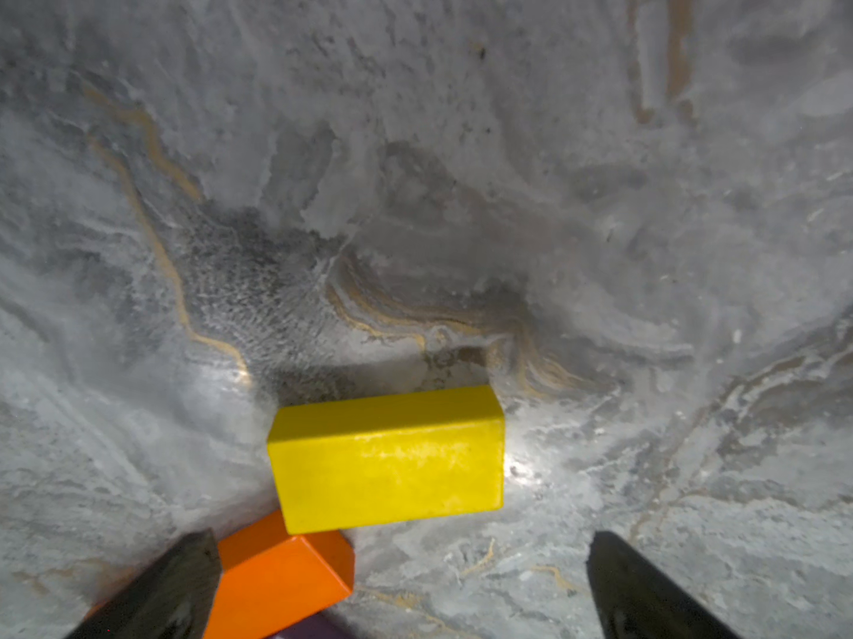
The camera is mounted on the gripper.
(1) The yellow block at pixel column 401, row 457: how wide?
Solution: 3.2 centimetres
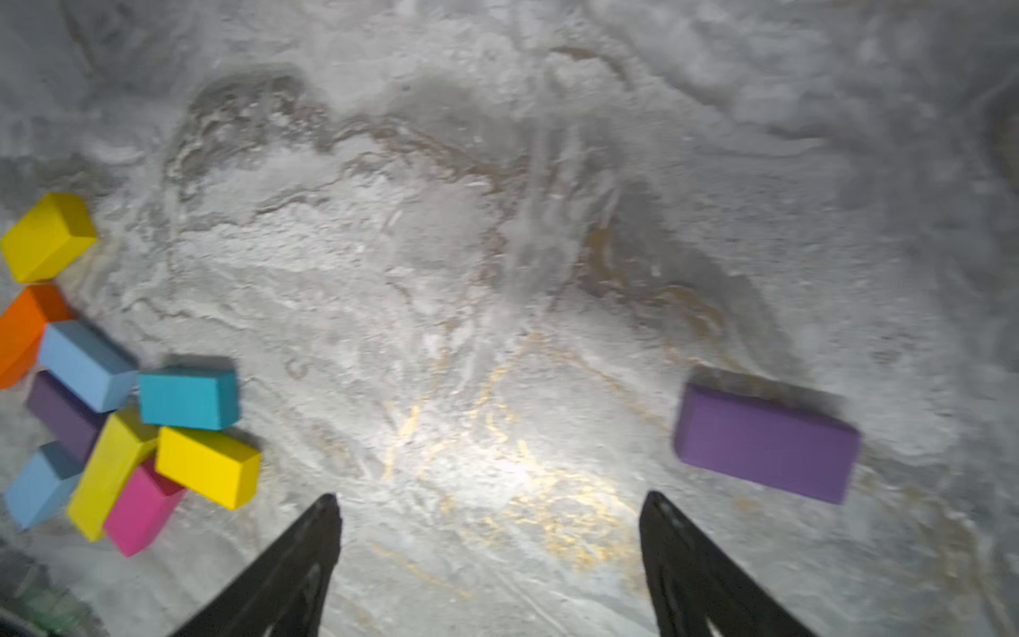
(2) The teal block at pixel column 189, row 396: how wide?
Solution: 3.3 centimetres
